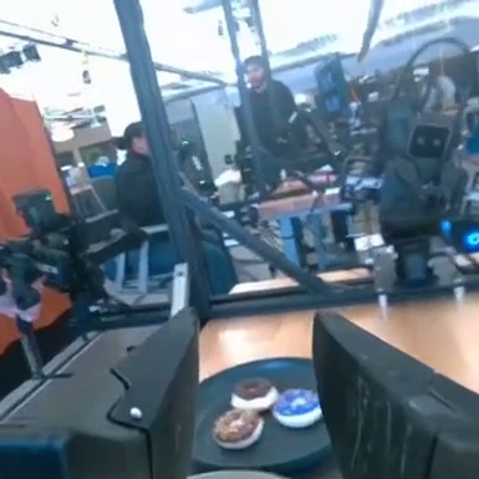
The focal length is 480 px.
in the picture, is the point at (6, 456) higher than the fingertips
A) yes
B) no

B

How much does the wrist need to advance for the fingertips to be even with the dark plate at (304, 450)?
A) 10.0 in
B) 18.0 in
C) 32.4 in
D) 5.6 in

A

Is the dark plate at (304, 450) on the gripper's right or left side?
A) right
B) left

A

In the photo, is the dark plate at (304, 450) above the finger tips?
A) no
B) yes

A

